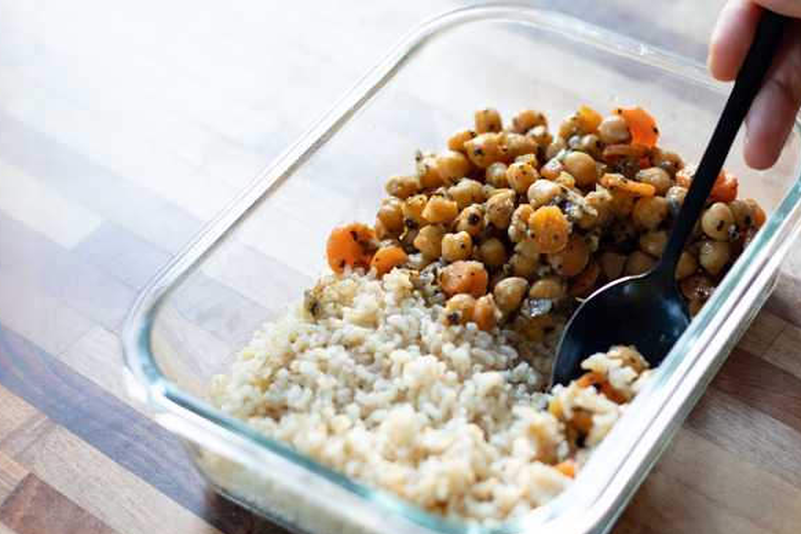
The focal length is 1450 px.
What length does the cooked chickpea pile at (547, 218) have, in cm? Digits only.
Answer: 12.7
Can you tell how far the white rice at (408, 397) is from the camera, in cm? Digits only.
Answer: 39.3
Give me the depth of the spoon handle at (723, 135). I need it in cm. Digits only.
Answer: 40.5
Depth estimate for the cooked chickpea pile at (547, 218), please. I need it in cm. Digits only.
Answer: 41.6
